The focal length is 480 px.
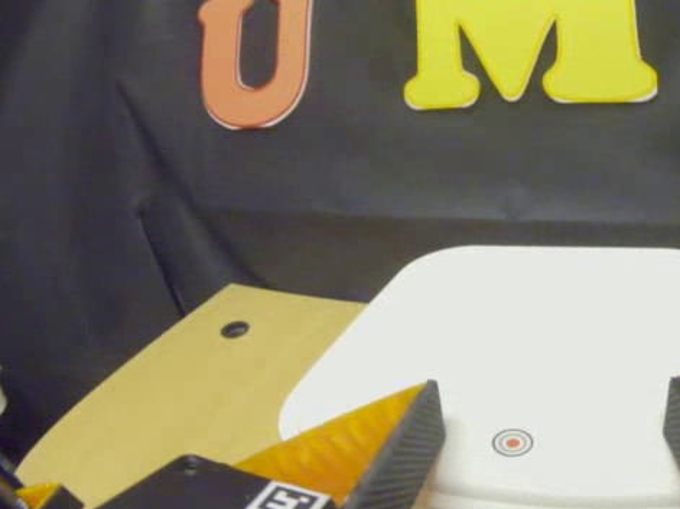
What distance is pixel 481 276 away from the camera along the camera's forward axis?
26.5cm

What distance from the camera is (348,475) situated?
0.358 feet

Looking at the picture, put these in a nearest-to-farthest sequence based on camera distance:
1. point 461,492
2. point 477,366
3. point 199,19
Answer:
point 461,492
point 477,366
point 199,19

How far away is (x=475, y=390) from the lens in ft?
0.610

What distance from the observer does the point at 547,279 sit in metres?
0.243

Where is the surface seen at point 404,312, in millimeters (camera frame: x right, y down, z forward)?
(34, 35, 250)

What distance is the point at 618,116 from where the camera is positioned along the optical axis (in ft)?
1.522

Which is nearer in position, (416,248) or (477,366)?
(477,366)

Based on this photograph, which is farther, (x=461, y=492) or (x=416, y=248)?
(x=416, y=248)

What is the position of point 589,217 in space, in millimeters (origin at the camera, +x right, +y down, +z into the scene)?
(326, -54, 538)

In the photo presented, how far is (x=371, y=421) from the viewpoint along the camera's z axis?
14.1 centimetres

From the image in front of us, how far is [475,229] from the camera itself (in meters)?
0.644

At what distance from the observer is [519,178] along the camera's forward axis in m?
0.577

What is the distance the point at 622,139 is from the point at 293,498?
57.2 centimetres

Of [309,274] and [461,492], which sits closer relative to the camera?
[461,492]

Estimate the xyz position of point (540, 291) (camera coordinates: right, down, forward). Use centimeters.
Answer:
(10.9, 2.5, 23.6)

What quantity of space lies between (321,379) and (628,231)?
49.8 centimetres

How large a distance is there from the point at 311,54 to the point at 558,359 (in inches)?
26.14

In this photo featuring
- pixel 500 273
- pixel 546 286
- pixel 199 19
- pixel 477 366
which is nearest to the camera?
pixel 477 366

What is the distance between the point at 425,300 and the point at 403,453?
14.1cm

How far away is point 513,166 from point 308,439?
54.6cm

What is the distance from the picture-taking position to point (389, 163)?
0.683 metres

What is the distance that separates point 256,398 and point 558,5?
0.721 meters
